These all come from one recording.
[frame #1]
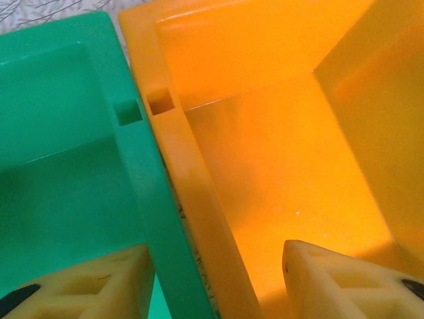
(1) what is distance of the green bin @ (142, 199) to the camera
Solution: 7.1 cm
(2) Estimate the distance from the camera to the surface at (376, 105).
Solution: 13.5 cm
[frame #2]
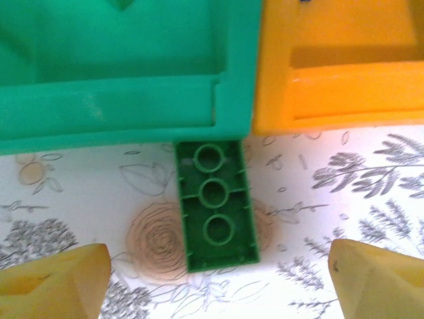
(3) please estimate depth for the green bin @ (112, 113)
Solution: 10.1 cm
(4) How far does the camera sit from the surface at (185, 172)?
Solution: 12.2 cm
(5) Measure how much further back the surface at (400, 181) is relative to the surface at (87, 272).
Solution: 6.2 cm
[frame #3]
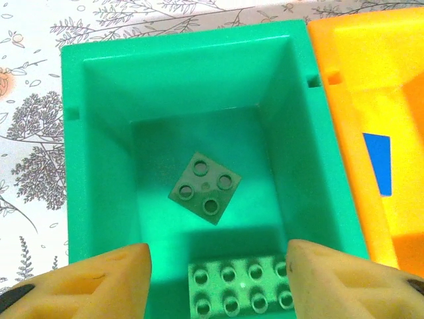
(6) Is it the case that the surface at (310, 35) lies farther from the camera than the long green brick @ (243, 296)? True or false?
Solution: False
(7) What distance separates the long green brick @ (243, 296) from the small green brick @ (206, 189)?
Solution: 6.6 cm
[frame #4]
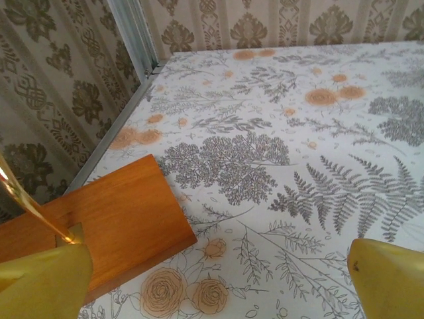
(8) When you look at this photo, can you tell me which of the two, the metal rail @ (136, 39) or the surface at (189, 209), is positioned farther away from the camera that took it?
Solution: The metal rail @ (136, 39)
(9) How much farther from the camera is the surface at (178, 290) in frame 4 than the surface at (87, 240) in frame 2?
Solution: 8.5 cm
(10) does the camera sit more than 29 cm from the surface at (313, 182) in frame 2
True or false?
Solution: False
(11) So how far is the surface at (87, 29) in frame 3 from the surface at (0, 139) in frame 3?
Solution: 10.9 cm
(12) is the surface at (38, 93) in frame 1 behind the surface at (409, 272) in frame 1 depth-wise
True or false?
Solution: False
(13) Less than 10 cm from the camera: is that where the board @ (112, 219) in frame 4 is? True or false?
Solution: False
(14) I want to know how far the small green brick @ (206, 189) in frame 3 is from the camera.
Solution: 14.6 cm
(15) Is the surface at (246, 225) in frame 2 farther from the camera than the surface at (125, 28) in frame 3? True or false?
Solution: False
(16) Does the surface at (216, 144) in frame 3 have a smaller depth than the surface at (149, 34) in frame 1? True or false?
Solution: False
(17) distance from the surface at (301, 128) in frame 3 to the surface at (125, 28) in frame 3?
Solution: 17.4 cm
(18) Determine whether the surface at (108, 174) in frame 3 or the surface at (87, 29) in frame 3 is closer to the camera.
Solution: The surface at (108, 174) in frame 3
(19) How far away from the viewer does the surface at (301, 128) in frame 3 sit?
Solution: 12.9 cm
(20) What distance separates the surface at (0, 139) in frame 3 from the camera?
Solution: 18.9 cm
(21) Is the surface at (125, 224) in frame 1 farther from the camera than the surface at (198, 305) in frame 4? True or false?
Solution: False
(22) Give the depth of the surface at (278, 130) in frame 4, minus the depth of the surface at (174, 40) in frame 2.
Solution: 17.7 cm
